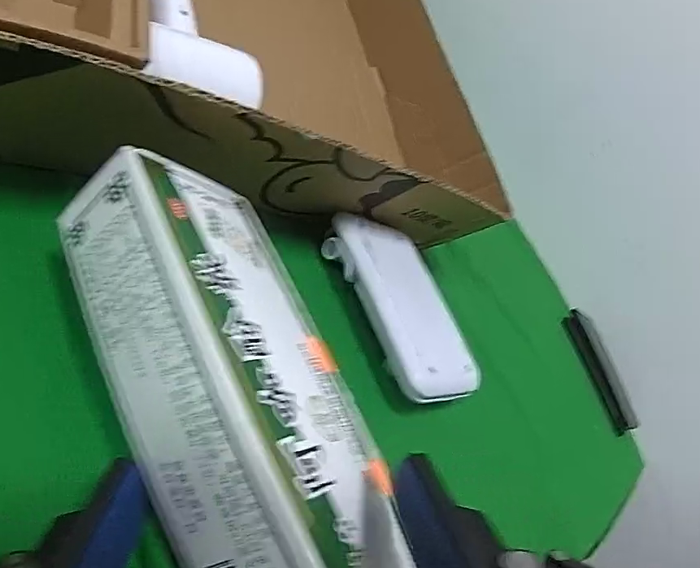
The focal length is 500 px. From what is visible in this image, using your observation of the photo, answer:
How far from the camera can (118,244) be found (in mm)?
125

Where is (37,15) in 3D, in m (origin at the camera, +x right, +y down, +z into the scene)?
(-0.114, -0.109, 0.145)

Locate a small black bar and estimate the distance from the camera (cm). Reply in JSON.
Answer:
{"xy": [600, 371], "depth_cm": 54.9}

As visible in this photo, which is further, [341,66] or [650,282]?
[650,282]

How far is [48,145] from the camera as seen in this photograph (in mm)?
147

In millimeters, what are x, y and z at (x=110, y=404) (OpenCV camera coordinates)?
(-71, 35, 133)

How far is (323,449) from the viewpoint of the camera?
0.398ft

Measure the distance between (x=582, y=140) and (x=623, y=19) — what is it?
236 millimetres

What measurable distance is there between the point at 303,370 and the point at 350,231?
12.8 cm

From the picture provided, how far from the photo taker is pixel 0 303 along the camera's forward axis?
12.4cm

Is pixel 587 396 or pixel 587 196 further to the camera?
pixel 587 196

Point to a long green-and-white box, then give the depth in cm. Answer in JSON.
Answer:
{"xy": [238, 388], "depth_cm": 11.0}

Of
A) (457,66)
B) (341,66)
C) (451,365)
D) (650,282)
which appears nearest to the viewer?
(451,365)

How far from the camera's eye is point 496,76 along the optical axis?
0.81 m

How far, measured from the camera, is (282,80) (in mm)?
303

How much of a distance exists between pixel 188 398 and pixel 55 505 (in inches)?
1.92

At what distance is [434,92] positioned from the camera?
372 mm

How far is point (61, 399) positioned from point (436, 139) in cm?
32.1

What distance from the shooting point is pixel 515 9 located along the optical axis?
789 millimetres
